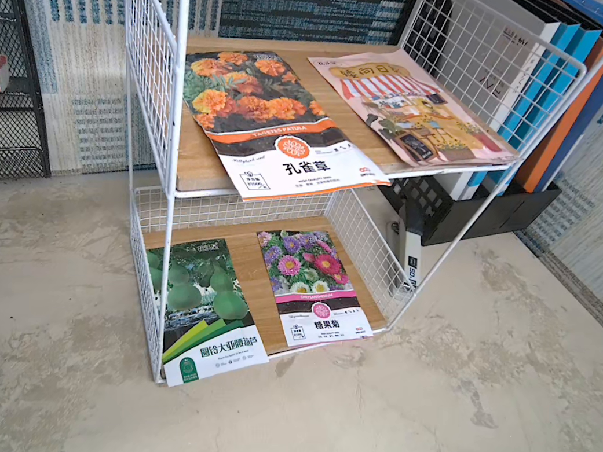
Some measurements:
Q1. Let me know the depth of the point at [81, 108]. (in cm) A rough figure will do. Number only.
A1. 52

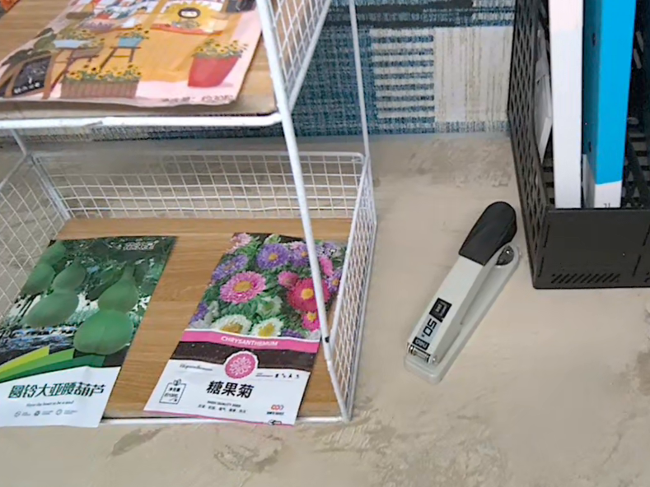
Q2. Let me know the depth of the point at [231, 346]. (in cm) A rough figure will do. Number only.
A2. 48

